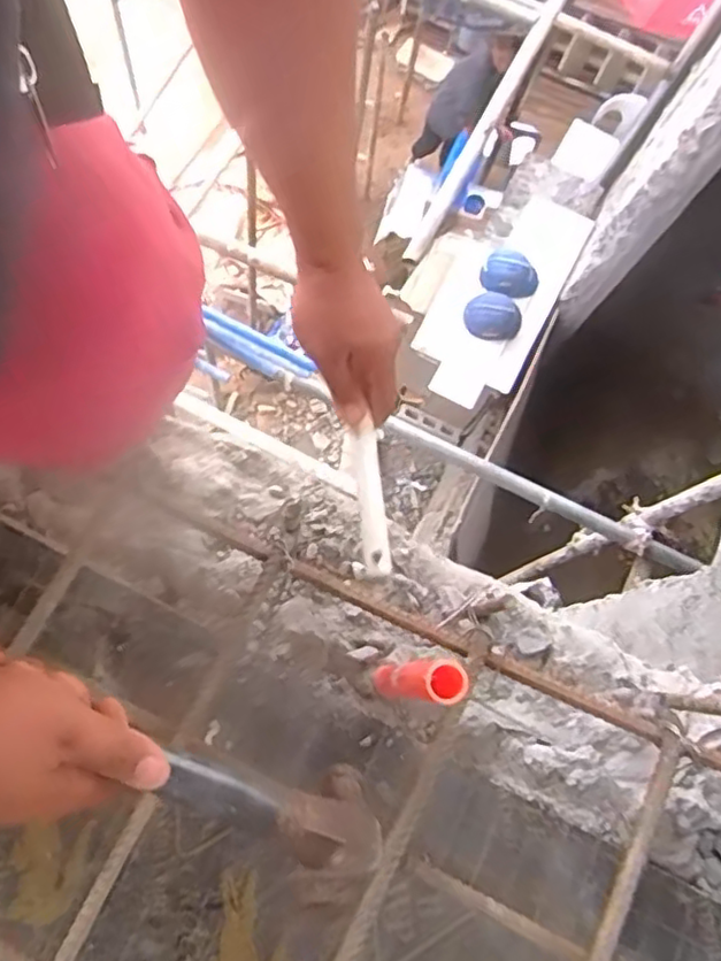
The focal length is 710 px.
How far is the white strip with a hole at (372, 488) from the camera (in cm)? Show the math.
Edge pixels: (364, 418), (381, 577)
Actual size ~ 12.9 cm
Size in pixels = sqrt((381 - 364)**2 + (577 - 418)**2) = 160 px
Depth = focal length * actual size / size in pixels = 710 * 12.9 / 160 = 57.2 cm
